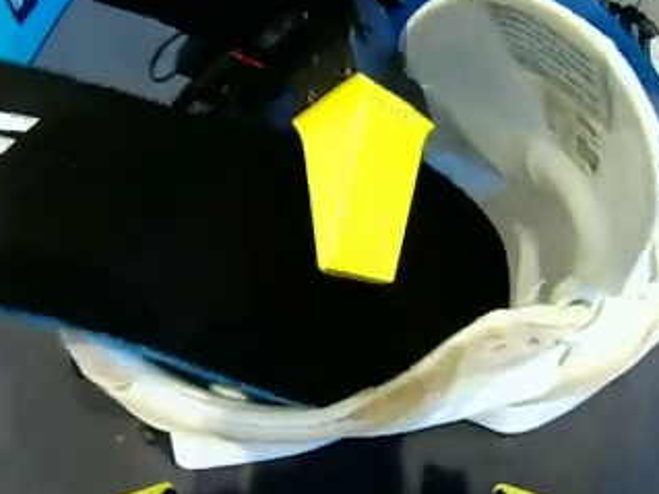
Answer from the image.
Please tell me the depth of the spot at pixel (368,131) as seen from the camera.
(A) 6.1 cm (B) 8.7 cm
B
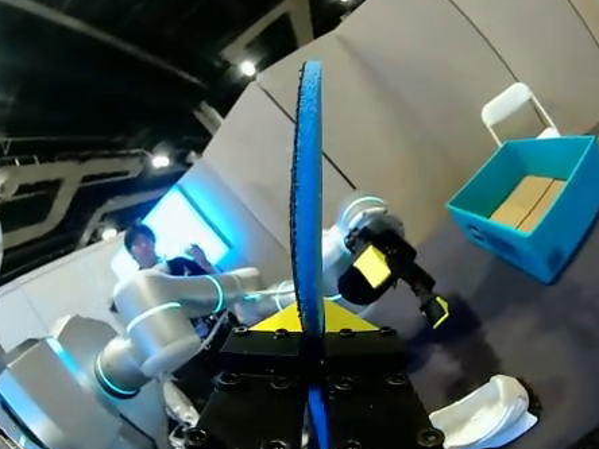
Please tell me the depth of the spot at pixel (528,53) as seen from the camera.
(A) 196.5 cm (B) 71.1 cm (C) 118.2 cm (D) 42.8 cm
C
